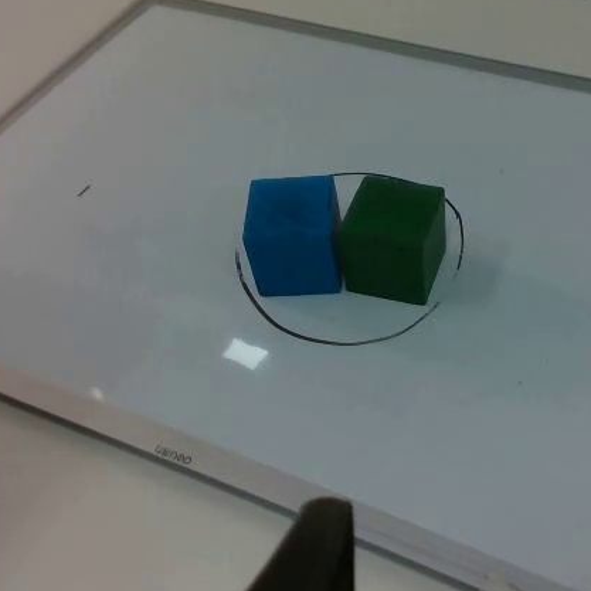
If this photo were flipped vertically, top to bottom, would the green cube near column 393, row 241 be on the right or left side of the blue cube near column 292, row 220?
right
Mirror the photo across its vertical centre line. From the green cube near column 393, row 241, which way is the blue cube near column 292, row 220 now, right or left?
right
